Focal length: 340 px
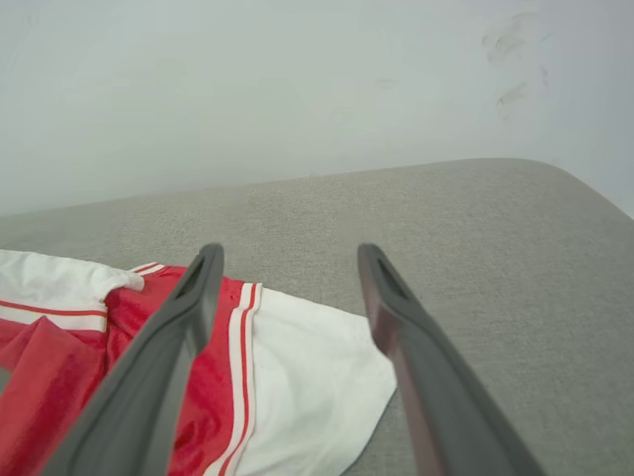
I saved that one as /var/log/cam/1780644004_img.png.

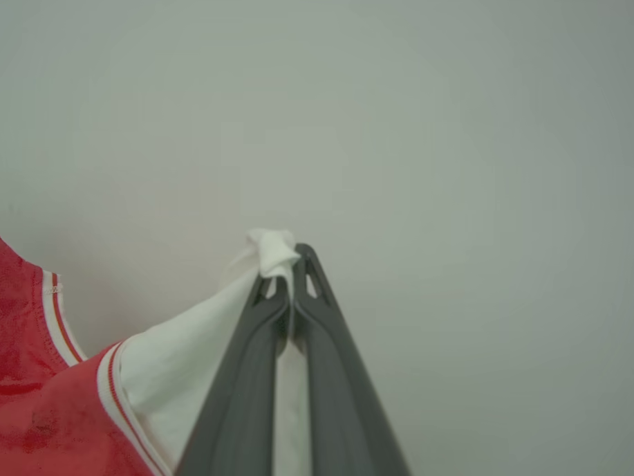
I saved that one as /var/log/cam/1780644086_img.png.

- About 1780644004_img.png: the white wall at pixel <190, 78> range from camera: 538 mm
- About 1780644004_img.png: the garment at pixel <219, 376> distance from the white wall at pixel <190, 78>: 499 mm
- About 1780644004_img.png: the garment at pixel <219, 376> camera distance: 223 mm
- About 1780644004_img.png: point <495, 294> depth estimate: 278 mm
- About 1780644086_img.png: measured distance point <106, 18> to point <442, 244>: 353 mm
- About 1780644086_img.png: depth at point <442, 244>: 297 mm
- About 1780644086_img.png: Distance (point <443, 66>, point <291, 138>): 129 mm
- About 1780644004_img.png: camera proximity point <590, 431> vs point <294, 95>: point <590, 431>
